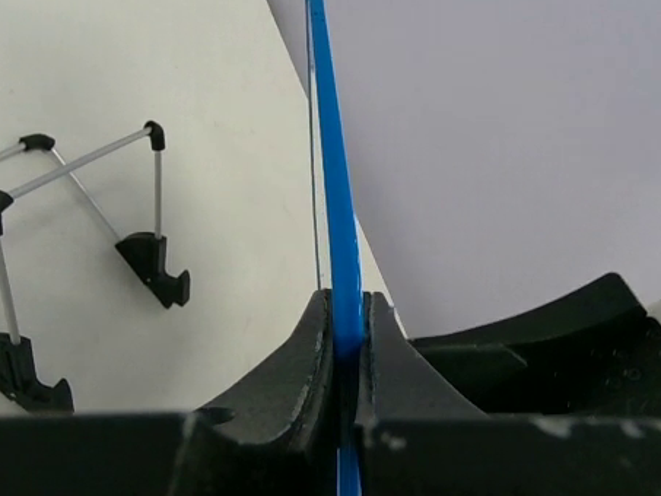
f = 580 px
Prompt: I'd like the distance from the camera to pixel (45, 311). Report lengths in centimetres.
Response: Somewhere near 42.2 centimetres.

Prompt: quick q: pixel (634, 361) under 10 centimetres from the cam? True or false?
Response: false

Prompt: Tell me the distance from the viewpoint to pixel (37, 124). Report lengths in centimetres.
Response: The depth is 47.3 centimetres.

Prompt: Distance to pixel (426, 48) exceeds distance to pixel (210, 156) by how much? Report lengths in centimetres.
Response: Looks like 20.1 centimetres.

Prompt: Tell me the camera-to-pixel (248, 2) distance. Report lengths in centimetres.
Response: I'd estimate 84.4 centimetres.

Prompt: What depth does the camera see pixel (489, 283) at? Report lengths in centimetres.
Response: Approximately 84.8 centimetres.

